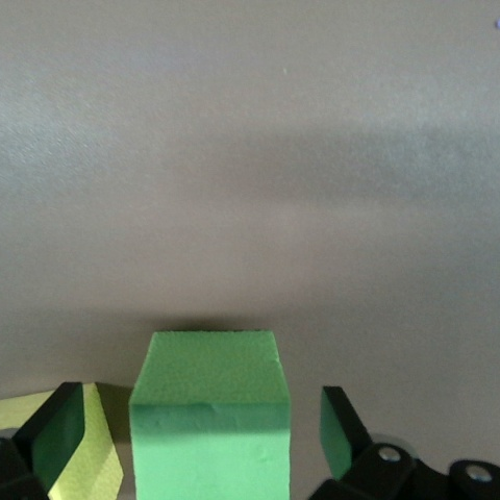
Input: Relative to the gripper's current aim, how far over and up or down is the green foam cube @ (209, 400) in inches?
Output: right: 0.1, up: 0.3
Input: Compute the depth of the green foam cube @ (209, 400) in camera coordinates. Measure in inches. Number only.
Output: 6.0
